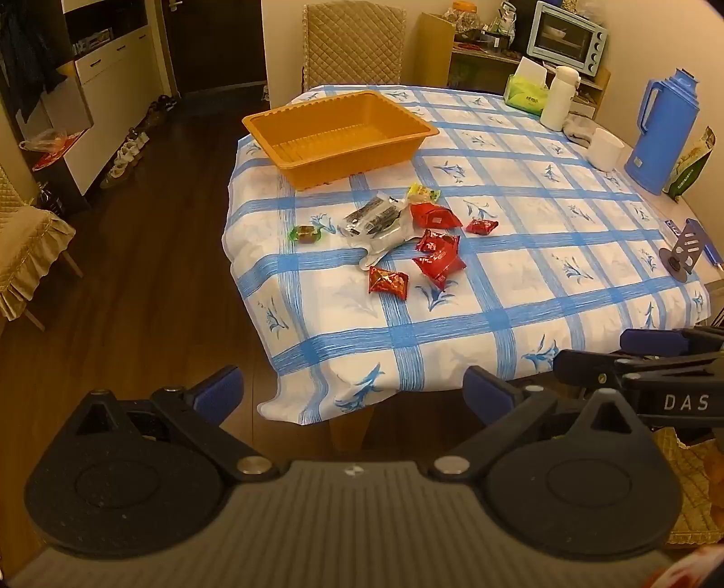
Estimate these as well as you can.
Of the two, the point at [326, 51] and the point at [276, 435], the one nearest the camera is the point at [276, 435].
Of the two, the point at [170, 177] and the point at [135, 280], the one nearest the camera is the point at [135, 280].
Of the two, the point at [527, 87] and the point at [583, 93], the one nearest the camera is the point at [527, 87].
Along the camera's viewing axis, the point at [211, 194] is 1.66 m out.
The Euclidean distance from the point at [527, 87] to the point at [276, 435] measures 1.28 m.
